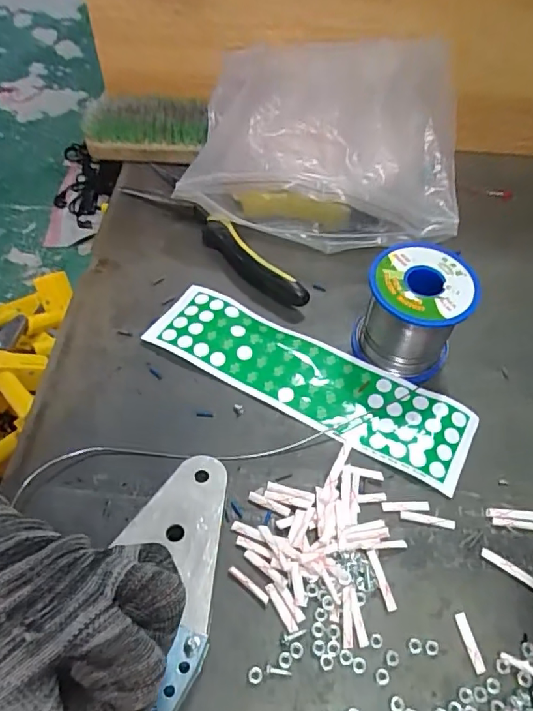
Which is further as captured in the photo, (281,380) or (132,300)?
(132,300)

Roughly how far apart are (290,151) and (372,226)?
84 millimetres

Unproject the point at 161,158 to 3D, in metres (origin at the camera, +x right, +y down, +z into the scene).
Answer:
(-0.091, -0.170, 0.470)

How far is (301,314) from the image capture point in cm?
37.8

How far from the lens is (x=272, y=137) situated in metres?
0.384

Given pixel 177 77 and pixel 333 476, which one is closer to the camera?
pixel 333 476

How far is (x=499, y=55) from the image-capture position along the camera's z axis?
0.442 m

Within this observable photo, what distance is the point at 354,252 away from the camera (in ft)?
1.352

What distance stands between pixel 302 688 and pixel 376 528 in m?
0.090

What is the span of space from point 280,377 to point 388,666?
0.178m

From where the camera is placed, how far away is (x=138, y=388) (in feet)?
1.106

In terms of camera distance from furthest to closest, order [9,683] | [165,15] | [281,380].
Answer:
[165,15]
[281,380]
[9,683]

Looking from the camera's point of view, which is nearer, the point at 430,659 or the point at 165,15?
the point at 430,659

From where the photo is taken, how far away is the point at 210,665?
24.0 cm

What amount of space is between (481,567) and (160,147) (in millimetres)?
408

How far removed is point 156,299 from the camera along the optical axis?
0.384 m

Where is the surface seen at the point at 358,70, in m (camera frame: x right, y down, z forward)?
(0.072, -0.220, 0.424)

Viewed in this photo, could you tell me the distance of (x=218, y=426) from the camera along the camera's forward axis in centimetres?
32.2

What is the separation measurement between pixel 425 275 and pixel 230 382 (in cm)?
13.9

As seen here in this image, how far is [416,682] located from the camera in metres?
0.242

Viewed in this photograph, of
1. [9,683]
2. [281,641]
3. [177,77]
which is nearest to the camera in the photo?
[9,683]

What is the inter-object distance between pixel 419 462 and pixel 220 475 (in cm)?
12.1

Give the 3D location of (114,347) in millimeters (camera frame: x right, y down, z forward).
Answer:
(-104, -5, 356)
